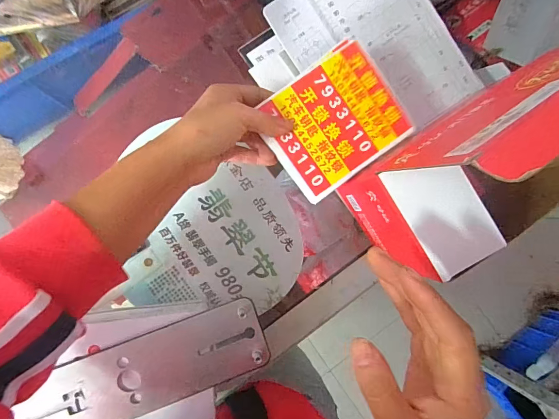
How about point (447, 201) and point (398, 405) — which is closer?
point (398, 405)

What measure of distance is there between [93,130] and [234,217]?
0.240 meters

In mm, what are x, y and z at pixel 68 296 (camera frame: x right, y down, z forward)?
(-125, 51, 210)

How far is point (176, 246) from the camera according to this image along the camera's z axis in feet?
1.177

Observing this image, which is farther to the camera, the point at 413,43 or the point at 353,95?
the point at 413,43

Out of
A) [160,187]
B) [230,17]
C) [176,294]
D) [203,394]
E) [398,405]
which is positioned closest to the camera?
[398,405]

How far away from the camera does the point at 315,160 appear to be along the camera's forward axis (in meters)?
0.321

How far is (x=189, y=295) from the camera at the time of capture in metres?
0.359

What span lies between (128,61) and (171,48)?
0.218ft

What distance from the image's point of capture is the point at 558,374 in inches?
43.43

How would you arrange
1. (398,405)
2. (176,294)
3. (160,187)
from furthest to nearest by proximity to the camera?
(176,294), (160,187), (398,405)

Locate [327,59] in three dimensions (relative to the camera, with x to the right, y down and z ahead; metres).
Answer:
(0.043, -0.135, 0.320)

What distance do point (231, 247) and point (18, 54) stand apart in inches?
19.92

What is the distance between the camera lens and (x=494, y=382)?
1.220 meters

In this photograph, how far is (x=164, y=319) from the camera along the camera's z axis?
308 mm

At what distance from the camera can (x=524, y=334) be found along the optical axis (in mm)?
1306

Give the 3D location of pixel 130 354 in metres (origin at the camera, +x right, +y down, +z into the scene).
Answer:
(-0.126, 0.123, 0.301)

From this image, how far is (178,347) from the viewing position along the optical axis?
307 mm

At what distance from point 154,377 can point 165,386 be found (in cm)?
1.2

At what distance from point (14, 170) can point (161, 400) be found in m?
0.249

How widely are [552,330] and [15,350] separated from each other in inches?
63.69

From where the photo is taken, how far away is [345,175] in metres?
0.322

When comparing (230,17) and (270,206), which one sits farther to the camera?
(230,17)
